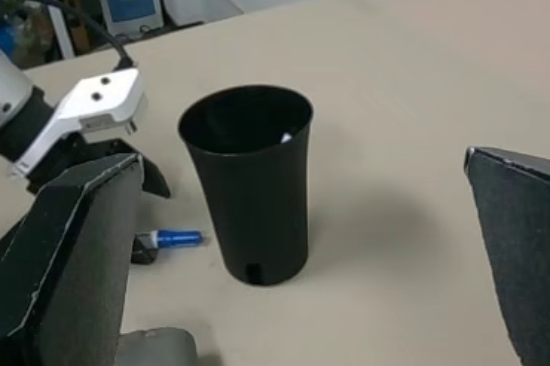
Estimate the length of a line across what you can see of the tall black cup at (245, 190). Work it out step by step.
Actual size ≈ 12.3 cm
Endpoints: (245, 87), (245, 281)
Size in the image = 281 - 87 = 194 px
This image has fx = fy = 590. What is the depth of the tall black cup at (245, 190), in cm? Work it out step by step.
Distance = focal length × actual size / size in the image = 590 × 12.3 / 194 = 37.4 cm
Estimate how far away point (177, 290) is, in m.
0.380
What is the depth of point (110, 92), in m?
0.390
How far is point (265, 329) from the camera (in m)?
0.343
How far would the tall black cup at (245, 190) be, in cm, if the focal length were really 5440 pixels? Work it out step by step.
Distance = focal length × actual size / size in the image = 5440 × 12.3 / 194 = 344.9 cm
